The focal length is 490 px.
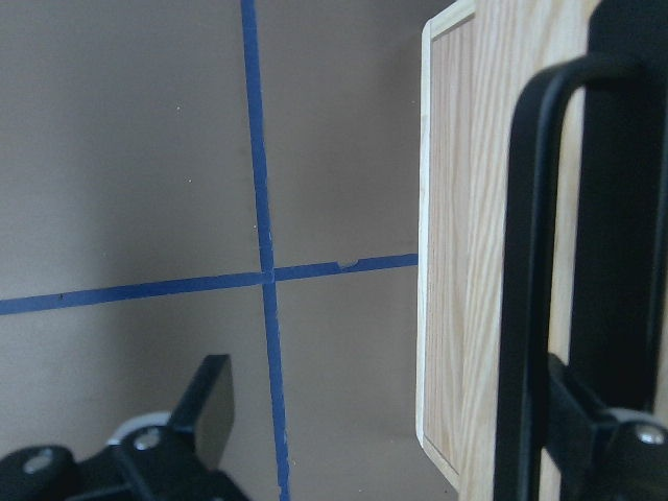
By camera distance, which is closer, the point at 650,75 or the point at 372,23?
the point at 650,75

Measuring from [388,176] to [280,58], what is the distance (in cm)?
11.5

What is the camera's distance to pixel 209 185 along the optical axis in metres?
0.34

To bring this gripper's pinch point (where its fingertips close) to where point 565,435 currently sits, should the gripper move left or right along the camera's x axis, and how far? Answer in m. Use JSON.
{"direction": "right", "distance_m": 0.042}

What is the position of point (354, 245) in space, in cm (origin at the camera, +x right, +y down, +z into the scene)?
(0.9, -0.2, 37.2)

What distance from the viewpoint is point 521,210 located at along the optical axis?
0.13 metres

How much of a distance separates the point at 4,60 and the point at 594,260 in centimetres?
34.0

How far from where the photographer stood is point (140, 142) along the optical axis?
322 millimetres

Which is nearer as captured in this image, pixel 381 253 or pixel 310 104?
pixel 310 104

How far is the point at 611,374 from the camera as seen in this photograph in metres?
0.15

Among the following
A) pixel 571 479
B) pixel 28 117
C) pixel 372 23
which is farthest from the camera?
pixel 372 23

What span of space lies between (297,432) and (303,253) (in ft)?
0.47

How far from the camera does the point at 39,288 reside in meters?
0.32

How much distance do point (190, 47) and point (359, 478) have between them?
353 mm

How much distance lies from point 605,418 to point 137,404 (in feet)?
1.06

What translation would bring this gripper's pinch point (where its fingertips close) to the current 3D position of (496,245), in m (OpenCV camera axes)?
(0.076, -0.040, 0.117)

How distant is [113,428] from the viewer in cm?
34.6

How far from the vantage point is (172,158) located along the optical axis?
329 millimetres

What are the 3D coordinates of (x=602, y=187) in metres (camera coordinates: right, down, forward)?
(0.080, -0.019, 0.150)

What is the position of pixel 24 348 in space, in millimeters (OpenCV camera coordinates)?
(-211, 66, 322)

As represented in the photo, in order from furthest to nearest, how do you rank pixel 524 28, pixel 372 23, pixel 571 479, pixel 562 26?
1. pixel 372 23
2. pixel 524 28
3. pixel 562 26
4. pixel 571 479

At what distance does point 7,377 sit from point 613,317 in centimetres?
35.6

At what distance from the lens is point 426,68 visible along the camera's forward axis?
0.36m

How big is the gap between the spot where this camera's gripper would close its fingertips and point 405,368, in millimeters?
252

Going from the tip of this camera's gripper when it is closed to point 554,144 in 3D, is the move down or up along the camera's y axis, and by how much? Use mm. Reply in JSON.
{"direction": "up", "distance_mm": 66}

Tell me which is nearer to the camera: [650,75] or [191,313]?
[650,75]

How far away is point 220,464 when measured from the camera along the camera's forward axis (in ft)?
1.22
